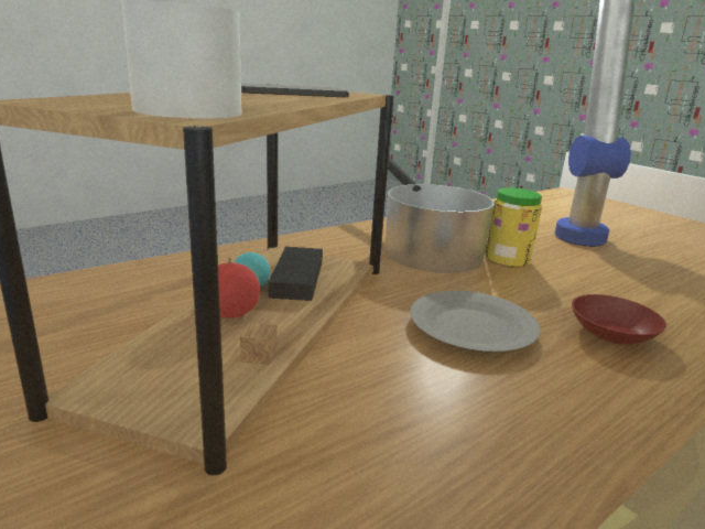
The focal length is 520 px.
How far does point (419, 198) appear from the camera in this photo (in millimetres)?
1074

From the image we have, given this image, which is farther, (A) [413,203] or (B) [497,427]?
(A) [413,203]

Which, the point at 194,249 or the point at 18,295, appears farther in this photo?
the point at 18,295

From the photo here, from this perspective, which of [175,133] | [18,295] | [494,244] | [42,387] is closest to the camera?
[175,133]

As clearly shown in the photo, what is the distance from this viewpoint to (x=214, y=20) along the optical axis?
39.2 cm

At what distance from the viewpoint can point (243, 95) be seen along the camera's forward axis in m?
0.630

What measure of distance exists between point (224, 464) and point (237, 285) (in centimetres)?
25.0

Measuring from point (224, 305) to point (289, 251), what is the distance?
22.4cm

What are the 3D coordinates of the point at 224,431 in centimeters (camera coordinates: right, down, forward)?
(-11.0, 14.4, 45.6)

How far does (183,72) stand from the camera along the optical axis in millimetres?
394

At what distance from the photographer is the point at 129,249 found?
2597 mm

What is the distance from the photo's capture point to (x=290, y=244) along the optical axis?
3.368ft

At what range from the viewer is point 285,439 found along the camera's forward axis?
0.511 metres

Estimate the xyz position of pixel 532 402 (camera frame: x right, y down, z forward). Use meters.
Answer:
(0.204, 0.157, 0.584)

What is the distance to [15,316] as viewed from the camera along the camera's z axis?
0.476 metres

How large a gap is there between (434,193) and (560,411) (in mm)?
594

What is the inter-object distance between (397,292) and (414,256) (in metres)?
0.116
